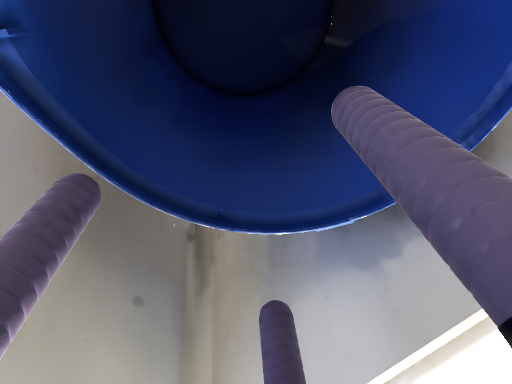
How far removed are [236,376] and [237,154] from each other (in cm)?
18.1

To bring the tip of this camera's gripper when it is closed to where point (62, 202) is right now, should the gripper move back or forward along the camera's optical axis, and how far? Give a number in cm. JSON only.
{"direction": "back", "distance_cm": 3.5}

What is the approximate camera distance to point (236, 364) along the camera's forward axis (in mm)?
281

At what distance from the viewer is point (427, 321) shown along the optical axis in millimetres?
199

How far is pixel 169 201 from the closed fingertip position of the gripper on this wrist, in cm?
6.7

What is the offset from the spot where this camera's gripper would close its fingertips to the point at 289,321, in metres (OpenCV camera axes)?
(0.023, 0.052, 0.013)

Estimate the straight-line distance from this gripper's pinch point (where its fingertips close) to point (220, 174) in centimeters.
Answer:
10.0

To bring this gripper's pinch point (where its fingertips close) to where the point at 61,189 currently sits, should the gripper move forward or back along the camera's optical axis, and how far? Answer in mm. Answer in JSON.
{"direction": "back", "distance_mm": 30}

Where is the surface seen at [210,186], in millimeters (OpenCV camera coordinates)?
(-30, -4, 219)

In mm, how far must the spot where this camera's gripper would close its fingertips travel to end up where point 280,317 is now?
55

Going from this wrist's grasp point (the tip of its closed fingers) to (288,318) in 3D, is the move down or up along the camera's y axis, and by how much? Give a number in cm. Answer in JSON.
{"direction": "down", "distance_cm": 5.1}

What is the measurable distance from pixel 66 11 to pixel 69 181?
13.5cm

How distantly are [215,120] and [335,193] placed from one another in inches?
6.08

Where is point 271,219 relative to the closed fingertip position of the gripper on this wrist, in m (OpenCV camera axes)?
(0.018, 0.010, 0.068)

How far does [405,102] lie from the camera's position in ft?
0.807

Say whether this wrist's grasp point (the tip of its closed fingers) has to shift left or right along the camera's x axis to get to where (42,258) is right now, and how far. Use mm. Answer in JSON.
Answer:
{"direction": "left", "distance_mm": 48}

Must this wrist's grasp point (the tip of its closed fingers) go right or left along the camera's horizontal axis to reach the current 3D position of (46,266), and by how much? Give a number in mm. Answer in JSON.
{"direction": "left", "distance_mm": 48}

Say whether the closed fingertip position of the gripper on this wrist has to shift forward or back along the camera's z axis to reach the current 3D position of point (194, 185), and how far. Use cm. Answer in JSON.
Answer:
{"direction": "forward", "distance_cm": 7.1}

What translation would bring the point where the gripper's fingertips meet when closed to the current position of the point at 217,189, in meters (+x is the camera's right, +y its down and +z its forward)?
(-0.017, -0.009, 0.078)

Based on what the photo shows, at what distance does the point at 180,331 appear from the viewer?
1.065 ft
